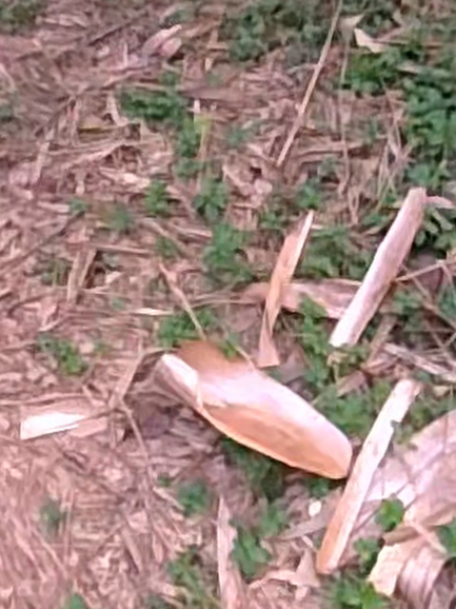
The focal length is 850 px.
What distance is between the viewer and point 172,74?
2101mm

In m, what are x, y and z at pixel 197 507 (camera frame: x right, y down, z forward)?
(-0.053, 0.368, 1.556)

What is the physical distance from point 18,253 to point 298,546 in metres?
0.87

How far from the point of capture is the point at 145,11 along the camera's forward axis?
87.78 inches

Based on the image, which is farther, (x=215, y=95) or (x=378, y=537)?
(x=215, y=95)

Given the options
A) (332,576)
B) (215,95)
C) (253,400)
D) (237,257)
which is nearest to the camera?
(332,576)

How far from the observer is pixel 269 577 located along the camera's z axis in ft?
4.90

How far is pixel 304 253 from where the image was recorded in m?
1.75

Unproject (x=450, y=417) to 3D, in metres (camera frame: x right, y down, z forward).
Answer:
(0.418, 0.212, 1.573)

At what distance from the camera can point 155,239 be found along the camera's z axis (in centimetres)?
185.3

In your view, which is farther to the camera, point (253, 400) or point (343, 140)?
point (343, 140)

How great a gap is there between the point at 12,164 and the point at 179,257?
1.544ft

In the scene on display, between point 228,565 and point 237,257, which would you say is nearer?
point 228,565

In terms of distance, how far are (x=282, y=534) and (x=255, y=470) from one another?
4.96 inches

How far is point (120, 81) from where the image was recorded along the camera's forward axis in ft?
6.87

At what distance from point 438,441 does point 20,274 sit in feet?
3.06

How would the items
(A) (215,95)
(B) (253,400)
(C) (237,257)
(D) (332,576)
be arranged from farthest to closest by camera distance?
1. (A) (215,95)
2. (C) (237,257)
3. (B) (253,400)
4. (D) (332,576)

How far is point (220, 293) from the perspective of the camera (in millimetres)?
1770

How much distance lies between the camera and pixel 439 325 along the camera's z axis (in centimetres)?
168.6

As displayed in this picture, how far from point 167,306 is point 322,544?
57.9 cm

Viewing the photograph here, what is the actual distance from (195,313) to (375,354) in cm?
37.5

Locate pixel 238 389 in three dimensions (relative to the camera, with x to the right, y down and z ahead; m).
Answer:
(0.022, 0.163, 1.641)

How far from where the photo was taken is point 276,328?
170.5cm
